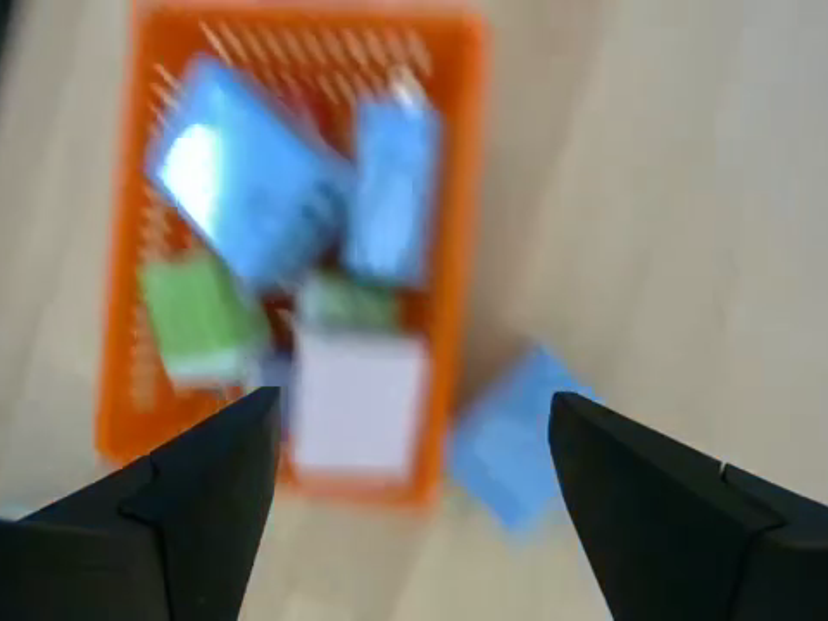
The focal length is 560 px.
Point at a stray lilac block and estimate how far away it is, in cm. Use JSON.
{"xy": [513, 430], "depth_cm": 19.3}
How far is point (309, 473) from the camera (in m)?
0.171
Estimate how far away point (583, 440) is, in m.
0.091
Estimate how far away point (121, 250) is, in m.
0.178
